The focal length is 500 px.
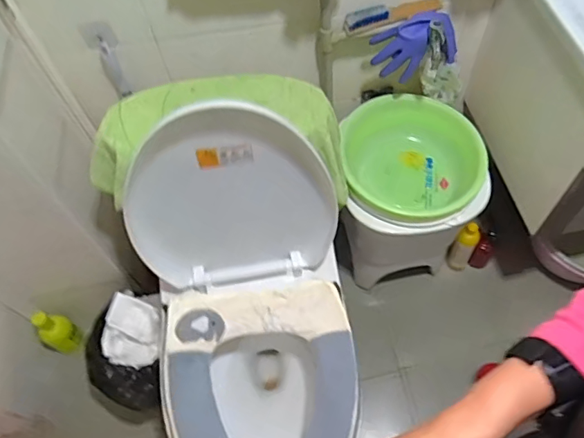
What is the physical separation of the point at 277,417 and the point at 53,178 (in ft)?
2.302

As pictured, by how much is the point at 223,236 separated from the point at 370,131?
45.0 cm

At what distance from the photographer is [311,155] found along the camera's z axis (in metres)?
0.818

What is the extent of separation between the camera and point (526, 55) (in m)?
1.212

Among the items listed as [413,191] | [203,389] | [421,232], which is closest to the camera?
[203,389]

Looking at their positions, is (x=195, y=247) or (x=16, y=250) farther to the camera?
(x=16, y=250)

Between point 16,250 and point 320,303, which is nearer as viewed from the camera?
point 320,303

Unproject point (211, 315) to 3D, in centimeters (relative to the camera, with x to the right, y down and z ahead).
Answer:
(-15.6, 19.3, 104.0)

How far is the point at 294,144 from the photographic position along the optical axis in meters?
0.796

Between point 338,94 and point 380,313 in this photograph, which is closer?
point 338,94

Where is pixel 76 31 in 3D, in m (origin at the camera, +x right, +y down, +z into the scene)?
(-0.397, -0.352, 1.000)

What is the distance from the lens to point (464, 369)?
1.381 m

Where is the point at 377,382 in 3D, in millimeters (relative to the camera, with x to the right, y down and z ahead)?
(238, 448, 1359)

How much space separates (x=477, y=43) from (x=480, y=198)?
16.34 inches

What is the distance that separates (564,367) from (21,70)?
103.6 cm

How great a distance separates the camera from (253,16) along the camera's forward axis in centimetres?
101.8

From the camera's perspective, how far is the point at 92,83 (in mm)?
1091

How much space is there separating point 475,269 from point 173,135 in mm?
1068

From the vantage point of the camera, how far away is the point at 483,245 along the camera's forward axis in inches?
54.61

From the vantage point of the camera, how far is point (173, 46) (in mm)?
1060

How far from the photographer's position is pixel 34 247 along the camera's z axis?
114.7 centimetres

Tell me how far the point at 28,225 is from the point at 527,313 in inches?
51.59

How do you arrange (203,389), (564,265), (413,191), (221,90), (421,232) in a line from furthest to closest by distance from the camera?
(564,265)
(413,191)
(421,232)
(203,389)
(221,90)
